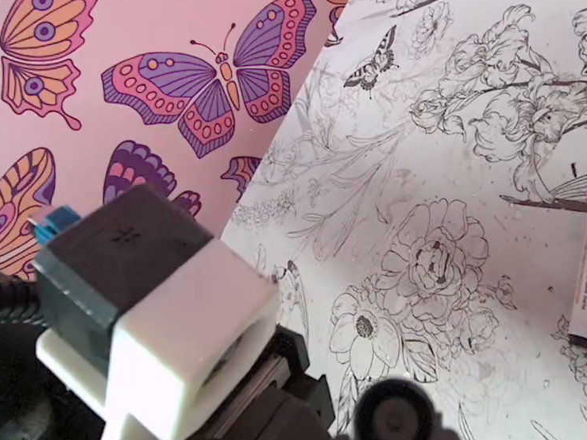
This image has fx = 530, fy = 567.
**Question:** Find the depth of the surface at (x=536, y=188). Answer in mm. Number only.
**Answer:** 364

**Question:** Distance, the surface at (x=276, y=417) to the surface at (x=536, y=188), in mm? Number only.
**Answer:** 267

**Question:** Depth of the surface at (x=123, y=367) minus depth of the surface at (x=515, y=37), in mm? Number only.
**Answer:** -301

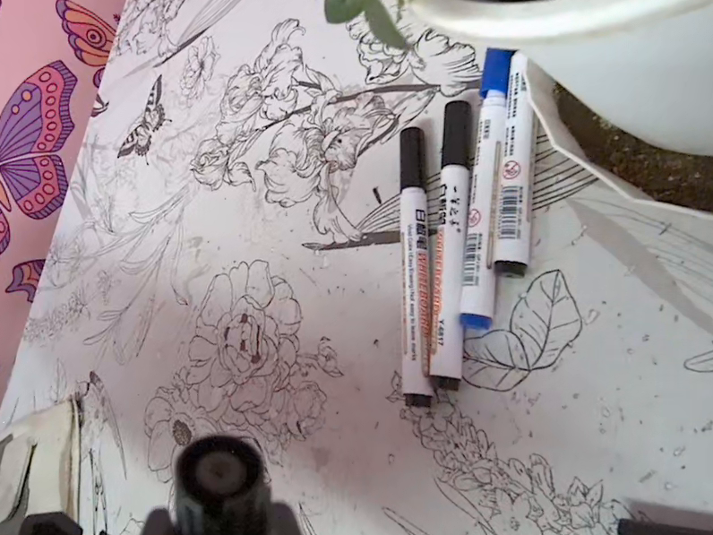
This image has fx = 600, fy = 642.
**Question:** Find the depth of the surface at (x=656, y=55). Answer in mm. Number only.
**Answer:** 183

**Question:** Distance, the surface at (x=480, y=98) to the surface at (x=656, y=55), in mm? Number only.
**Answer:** 155

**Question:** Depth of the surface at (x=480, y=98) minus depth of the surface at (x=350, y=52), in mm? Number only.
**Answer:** -67

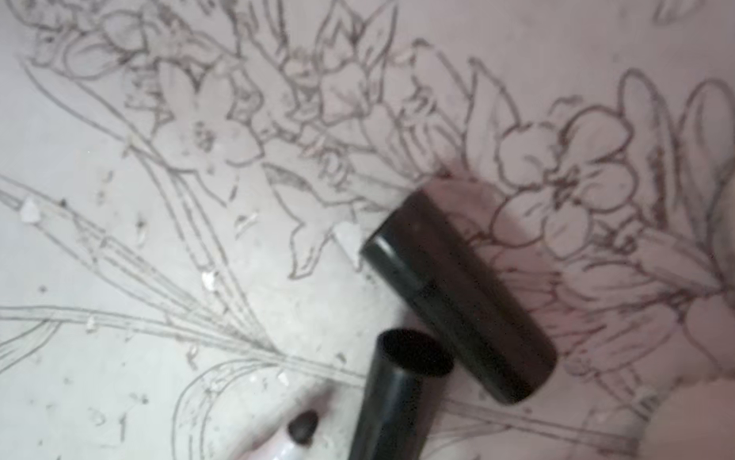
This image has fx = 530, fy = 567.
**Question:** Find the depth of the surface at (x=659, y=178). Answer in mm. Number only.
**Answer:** 81

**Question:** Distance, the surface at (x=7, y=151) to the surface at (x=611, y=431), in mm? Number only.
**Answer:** 126

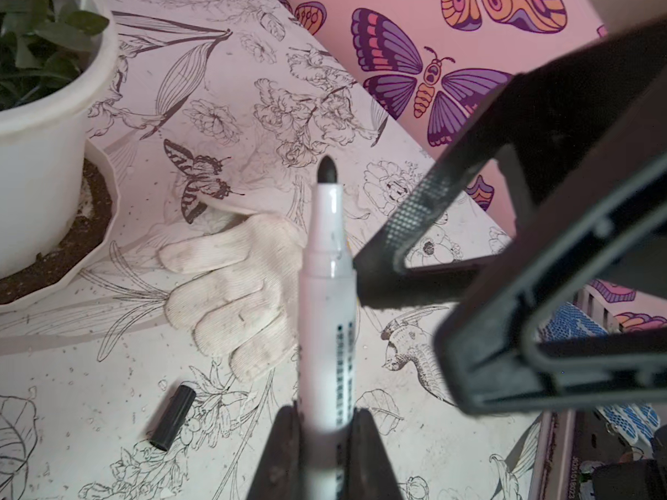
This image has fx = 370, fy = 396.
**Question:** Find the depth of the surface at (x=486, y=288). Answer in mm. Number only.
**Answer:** 62

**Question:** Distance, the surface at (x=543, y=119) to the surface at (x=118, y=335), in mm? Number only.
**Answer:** 268

